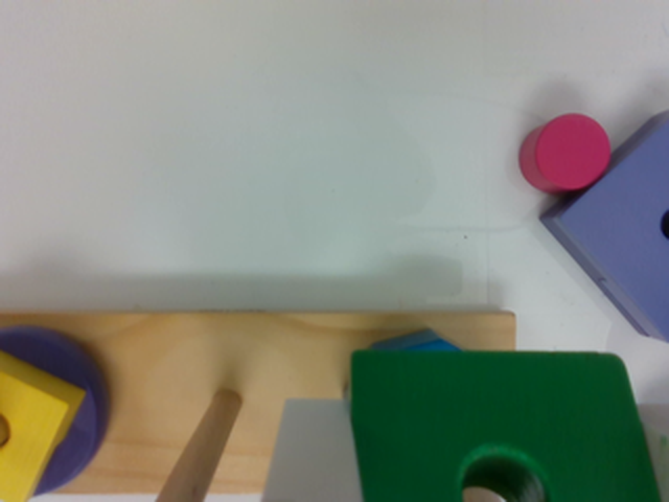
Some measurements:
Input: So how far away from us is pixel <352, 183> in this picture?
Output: 319 millimetres
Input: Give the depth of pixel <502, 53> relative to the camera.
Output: 318 millimetres
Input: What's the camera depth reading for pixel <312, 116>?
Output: 317 millimetres
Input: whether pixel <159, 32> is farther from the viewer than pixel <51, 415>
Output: Yes
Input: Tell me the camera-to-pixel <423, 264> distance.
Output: 321 millimetres
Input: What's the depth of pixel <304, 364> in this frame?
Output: 304 millimetres
